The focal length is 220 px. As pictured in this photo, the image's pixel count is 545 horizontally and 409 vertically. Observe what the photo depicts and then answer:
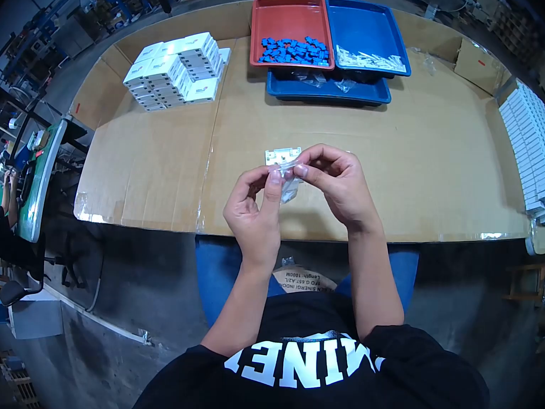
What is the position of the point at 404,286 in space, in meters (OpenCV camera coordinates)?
(0.343, 0.209, 0.465)

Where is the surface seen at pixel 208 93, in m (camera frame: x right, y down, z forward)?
(-0.196, -0.347, 0.599)

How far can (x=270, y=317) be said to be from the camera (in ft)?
1.386

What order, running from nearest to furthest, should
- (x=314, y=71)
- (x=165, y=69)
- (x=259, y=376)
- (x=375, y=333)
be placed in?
(x=259, y=376) < (x=375, y=333) < (x=165, y=69) < (x=314, y=71)

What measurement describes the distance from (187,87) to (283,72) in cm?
31.0

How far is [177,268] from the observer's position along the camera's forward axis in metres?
1.204

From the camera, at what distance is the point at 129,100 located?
66.6 centimetres

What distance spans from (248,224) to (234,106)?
1.489ft

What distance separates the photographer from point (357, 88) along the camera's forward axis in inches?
21.96

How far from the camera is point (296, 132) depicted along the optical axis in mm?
546

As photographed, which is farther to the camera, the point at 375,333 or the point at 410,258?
the point at 410,258

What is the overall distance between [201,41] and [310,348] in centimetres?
75.8

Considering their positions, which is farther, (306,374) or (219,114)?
(219,114)

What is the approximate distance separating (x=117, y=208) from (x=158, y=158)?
0.203 m

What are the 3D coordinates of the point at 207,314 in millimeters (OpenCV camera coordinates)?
(-170, 291, 511)

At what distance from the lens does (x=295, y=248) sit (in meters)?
1.113

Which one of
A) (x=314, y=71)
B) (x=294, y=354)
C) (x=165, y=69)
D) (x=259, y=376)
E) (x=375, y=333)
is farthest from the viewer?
(x=314, y=71)

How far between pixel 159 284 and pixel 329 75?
143.0cm

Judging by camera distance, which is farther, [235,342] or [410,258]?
[410,258]

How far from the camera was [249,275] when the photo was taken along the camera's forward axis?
295 mm

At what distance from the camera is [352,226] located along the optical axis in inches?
12.64

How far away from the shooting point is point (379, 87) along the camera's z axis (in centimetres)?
55.6

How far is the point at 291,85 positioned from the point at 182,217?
0.483m
